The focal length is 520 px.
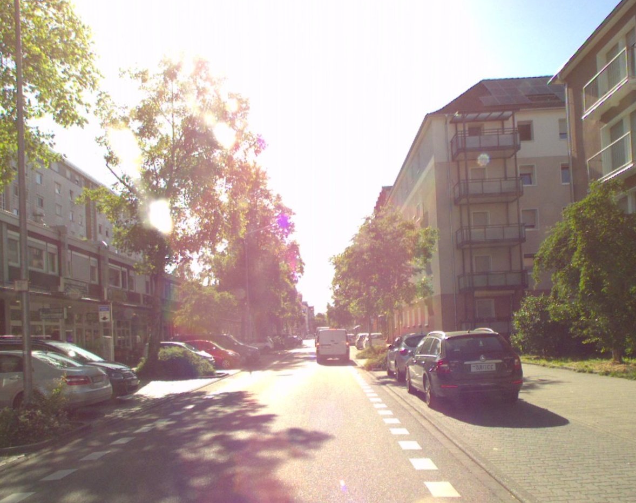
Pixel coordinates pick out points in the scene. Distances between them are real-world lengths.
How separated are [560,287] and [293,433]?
1113 cm

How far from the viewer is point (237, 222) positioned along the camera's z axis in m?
24.2

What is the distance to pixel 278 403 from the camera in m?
11.3

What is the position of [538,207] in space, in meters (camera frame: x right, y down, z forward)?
(13.90, -2.60, 34.40)

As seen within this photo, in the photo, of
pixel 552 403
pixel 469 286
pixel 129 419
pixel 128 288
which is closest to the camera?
pixel 552 403

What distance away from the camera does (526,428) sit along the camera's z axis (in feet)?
24.8

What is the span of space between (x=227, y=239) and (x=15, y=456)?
18.0m

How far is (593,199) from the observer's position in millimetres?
15330

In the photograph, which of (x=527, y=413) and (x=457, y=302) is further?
(x=457, y=302)

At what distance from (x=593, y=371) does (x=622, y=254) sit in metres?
3.31

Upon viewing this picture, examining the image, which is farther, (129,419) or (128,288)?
(128,288)

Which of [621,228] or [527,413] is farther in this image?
[621,228]

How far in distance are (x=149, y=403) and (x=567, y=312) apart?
508 inches

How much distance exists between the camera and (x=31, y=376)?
8528 mm

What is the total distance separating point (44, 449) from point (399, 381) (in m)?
10.6

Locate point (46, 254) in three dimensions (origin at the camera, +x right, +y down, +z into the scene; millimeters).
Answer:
(-13629, 242, 26091)

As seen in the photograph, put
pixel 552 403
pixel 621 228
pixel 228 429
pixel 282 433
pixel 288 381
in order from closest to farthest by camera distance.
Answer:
1. pixel 282 433
2. pixel 228 429
3. pixel 552 403
4. pixel 621 228
5. pixel 288 381

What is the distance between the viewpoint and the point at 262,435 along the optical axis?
7684 mm

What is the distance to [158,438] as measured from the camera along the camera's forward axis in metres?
7.98

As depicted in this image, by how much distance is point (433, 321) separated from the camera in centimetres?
3634

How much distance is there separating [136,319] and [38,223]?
12312 millimetres

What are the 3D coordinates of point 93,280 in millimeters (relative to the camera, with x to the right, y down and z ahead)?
(-13821, 1831, 31844)

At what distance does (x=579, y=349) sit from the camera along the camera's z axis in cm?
2093
